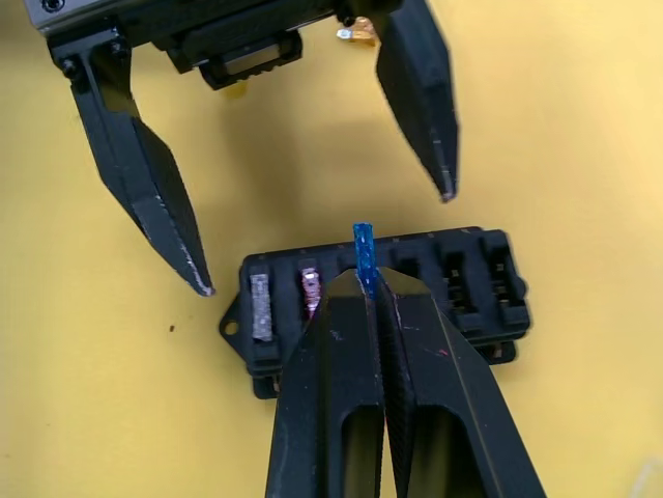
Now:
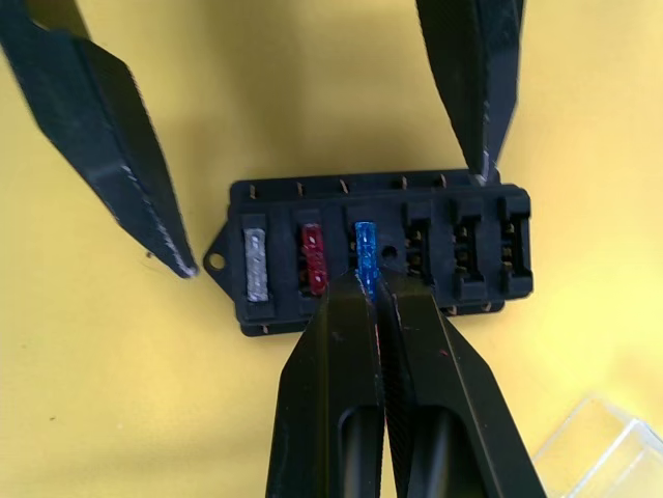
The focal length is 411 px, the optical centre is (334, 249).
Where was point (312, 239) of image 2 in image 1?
[311, 280]
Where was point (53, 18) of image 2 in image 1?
[112, 113]
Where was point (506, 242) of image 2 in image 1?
[497, 281]
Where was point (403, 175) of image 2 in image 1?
[394, 237]
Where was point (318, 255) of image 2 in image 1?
[316, 293]
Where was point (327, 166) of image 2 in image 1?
[329, 238]
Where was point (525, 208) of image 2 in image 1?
[503, 241]
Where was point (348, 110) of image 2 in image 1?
[344, 192]
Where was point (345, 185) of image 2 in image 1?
[342, 245]
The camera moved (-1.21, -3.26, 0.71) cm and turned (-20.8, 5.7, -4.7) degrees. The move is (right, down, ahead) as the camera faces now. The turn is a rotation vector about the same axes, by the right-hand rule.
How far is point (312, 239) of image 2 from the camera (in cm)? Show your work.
Match in image 1: (311, 280)
Lens distortion: small
Corrected for the turn = (311, 280) rotated by (20.8, -5.7, 4.7) degrees = (271, 123)
Parallax in y = 123 - 239 = -116 px
Pixels from centre = 123 - 249 = -126 px
Depth = (focal length * move down - pixels from centre * move ahead) / parallax = (411 * (-3.26) - (-126) * 0.71) / (-116) = (-1339.86 - (-89.46)) / (-116) = -1250.4 / (-116) = 10.8 cm
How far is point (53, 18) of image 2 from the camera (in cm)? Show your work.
Match in image 1: (112, 113)
Lens distortion: small
Corrected for the turn = (112, 113) rotated by (20.8, -5.7, 4.7) degrees = (15, -133)
Parallax in y = -133 - 18 = -151 px
Pixels from centre = -133 - 249 = -382 px
Depth = (focal length * move down - pixels from centre * move ahead) / parallax = (411 * (-3.26) - (-382) * 0.71) / (-151) = (-1339.86 - (-271.22)) / (-151) = -1068.64 / (-151) = 7.1 cm
